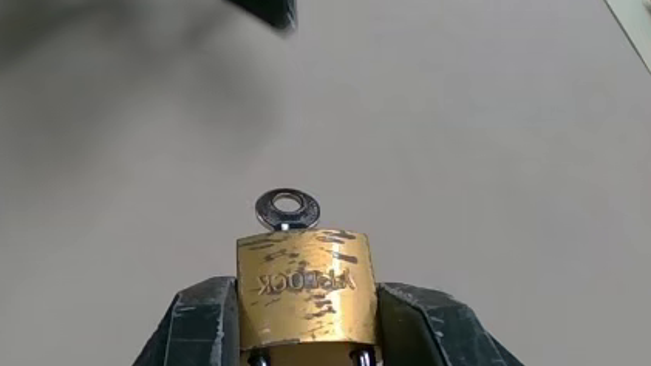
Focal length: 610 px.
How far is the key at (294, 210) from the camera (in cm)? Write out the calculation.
Actual size ≈ 1.2 cm
Edges: (255, 210), (319, 210)
Apparent size = 319 - 255 = 64 px
Depth = focal length * actual size / apparent size = 610 * 1.2 / 64 = 11.4 cm
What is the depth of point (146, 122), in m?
0.196
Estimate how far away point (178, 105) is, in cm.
20.1
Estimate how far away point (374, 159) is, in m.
0.206
